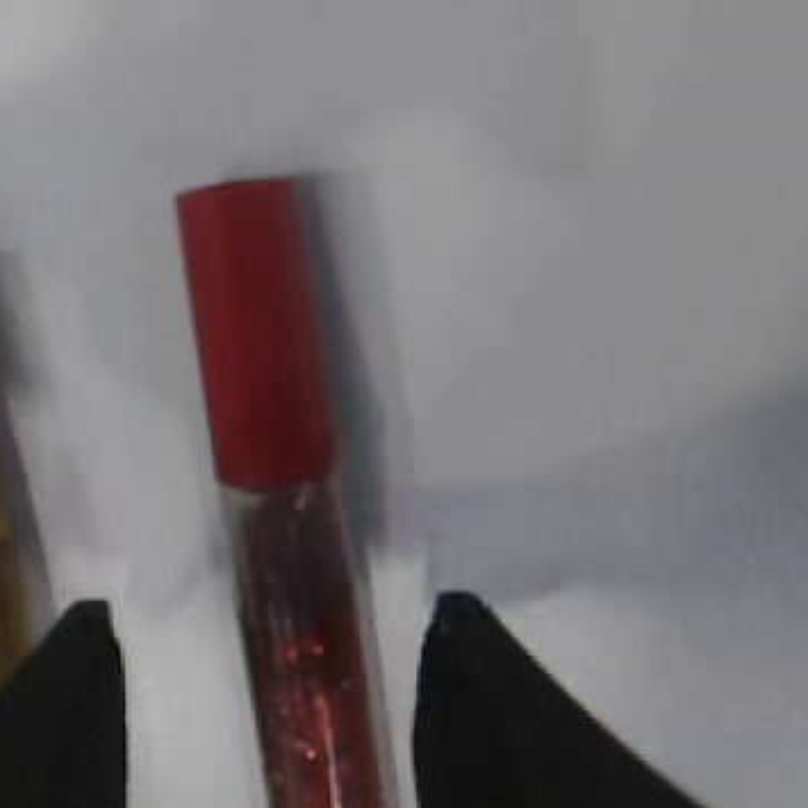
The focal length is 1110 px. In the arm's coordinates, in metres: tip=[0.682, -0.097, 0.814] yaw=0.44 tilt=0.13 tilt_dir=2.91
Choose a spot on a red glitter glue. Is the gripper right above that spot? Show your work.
Red glitter glue: pixel (312, 688)
Where the gripper would land: (265, 614)
Error right in the picture ≈ 0.006 m
Error up in the picture ≈ -0.008 m
Picture right, in the arm's axes = (cos(yaw), sin(yaw)) = (cos(0.44), sin(0.44)) = (0.905, 0.426)
Picture up, in the arm's axes = (-sin(yaw), cos(yaw)) = (-0.426, 0.905)
Move = error right × picture right + error up × picture up = 0.006 × (0.905, 0.426) + (-0.008) × (-0.426, 0.905) = (0.009, -0.005) m
New position = tip + move = (0.682, -0.097) + (0.009, -0.005) = (0.691, -0.102) m
Length of the move = √(0.009² + (-0.005)²) = 0.010 m
Lined up (within 0.02 m)? 0.010 < 0.02, so yes
